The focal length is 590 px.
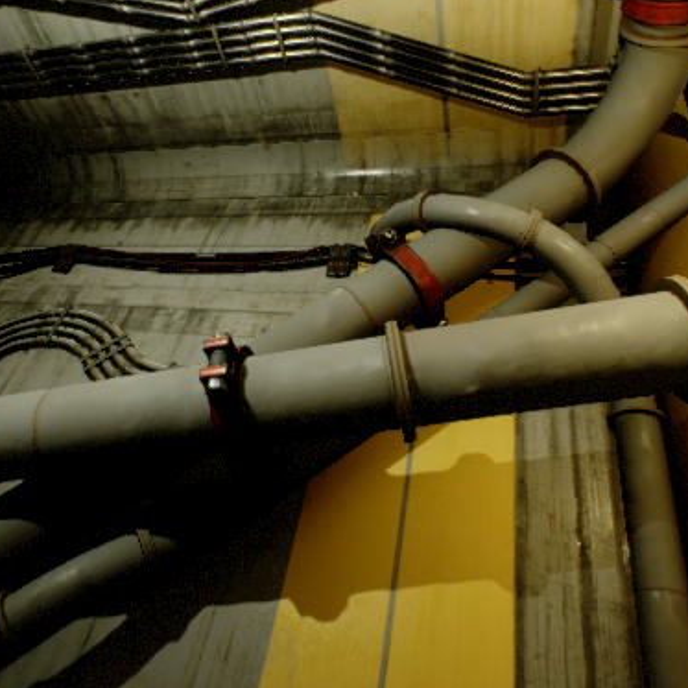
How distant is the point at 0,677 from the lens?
3.66 meters

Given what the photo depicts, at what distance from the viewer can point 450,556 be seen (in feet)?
12.1

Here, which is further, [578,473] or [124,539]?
[578,473]

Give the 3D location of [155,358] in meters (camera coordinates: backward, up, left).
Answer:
(-5.00, -0.10, 1.63)

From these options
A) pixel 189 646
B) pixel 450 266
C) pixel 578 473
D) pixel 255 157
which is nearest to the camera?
pixel 189 646

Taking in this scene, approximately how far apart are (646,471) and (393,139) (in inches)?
146

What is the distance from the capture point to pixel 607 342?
295 centimetres

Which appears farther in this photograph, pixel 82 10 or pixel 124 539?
pixel 82 10

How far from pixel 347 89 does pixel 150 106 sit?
7.11ft

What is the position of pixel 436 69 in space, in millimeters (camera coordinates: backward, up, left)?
(-4967, 2416, -795)

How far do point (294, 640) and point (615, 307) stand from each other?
2.52 meters

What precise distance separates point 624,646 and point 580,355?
1.52m

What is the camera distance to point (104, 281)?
5.75 metres

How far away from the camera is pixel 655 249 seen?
4.55m

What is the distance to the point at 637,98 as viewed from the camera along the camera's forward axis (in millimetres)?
4356

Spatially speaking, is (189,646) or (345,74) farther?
(345,74)

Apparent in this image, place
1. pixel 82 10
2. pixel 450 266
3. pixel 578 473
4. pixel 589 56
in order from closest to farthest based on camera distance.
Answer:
pixel 578 473 → pixel 450 266 → pixel 589 56 → pixel 82 10

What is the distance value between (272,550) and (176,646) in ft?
2.45

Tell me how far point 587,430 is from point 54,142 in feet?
20.8

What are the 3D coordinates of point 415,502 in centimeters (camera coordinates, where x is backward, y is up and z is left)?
(-390, -96, -43)

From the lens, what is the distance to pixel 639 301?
3.06 metres

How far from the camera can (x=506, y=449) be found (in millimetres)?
4010

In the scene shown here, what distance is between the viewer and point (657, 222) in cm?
447
